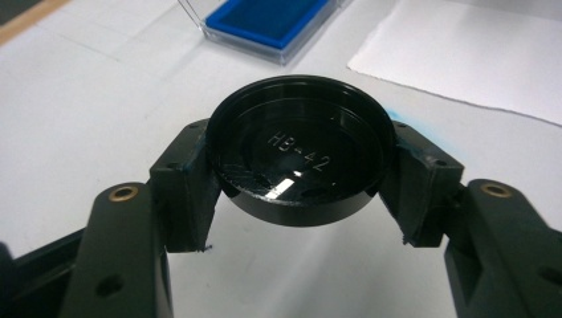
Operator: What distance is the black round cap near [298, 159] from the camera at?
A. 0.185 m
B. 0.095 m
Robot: B
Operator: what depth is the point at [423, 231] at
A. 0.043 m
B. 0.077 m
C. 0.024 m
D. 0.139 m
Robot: B
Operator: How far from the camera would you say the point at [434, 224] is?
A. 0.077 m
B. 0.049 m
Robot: A
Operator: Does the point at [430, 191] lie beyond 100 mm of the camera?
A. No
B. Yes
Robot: A
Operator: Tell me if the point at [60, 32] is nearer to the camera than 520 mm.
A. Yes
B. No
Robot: A
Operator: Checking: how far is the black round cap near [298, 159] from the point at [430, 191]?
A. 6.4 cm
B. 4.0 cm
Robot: B
